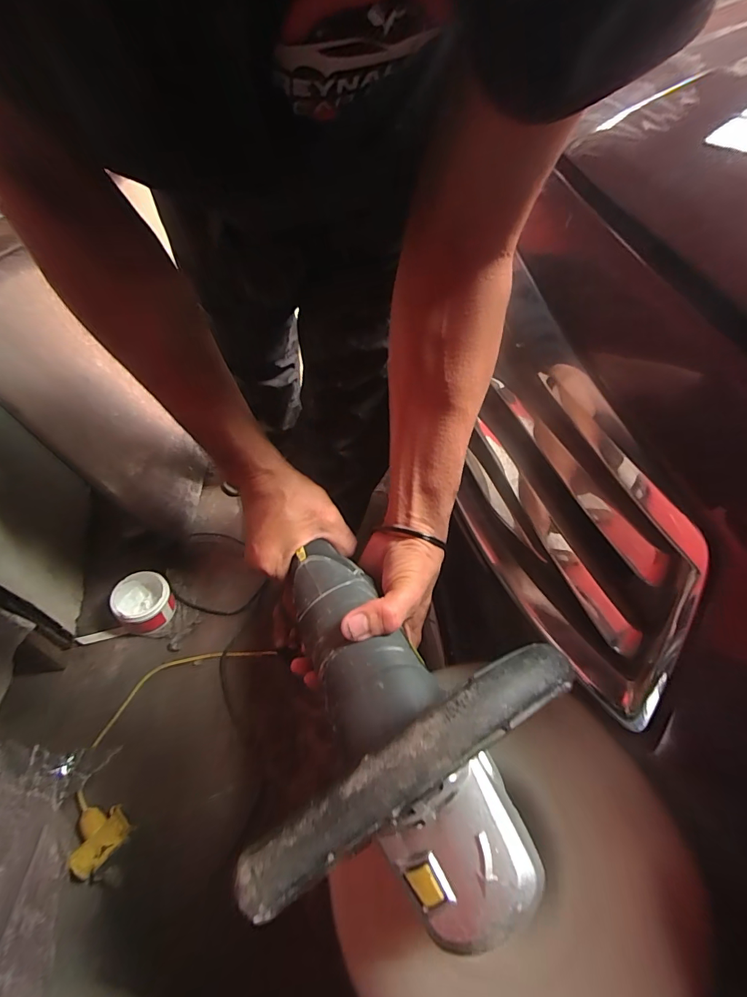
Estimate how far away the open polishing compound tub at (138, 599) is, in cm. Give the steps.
Edge pixels: (108, 602), (176, 602)
Real size ≈ 14.1 cm
Size in the image = 176 - 108 = 68 px
Focal length ≈ 430 px
Distance = focal length × real size / size in the image = 430 × 14.1 / 68 = 89.2 cm
